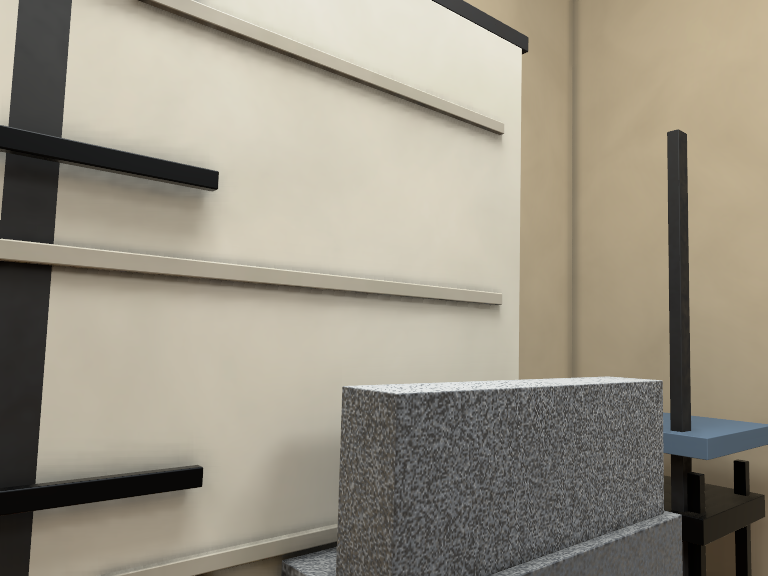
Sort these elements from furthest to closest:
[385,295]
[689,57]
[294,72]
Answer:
1. [689,57]
2. [385,295]
3. [294,72]

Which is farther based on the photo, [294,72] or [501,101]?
[501,101]

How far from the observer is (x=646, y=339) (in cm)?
207.1

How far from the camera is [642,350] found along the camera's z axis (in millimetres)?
2079

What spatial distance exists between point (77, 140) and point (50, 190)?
0.060 m

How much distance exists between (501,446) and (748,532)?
1307 mm

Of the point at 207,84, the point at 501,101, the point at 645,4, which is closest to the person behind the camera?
the point at 207,84

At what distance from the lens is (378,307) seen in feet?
2.819

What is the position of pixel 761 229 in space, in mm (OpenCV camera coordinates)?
(1150, -178, 1824)

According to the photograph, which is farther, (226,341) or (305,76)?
(305,76)

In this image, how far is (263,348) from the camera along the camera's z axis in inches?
29.05

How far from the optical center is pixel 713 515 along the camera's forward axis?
4.676 feet

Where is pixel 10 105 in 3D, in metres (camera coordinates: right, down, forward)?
(-0.359, -0.175, 0.576)

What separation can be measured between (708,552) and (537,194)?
1.294 meters

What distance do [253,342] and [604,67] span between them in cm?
204.9

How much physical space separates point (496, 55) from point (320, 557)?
0.858 meters

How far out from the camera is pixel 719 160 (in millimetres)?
1932

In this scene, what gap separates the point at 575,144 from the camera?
7.699 feet

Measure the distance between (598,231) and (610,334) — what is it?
387 millimetres

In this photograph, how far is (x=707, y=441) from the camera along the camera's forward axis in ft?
4.509

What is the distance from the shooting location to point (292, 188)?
0.775 meters

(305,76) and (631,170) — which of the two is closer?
(305,76)

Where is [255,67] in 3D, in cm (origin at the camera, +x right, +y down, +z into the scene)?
(-16.1, -27.6, 74.9)
